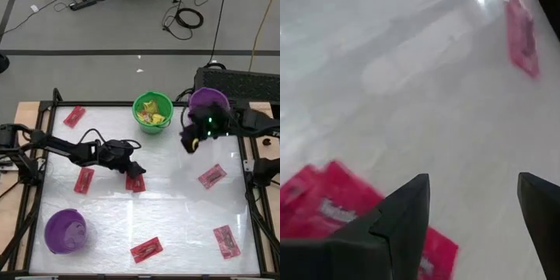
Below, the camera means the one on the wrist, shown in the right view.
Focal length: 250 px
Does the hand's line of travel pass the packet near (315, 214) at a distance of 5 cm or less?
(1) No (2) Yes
(1) No
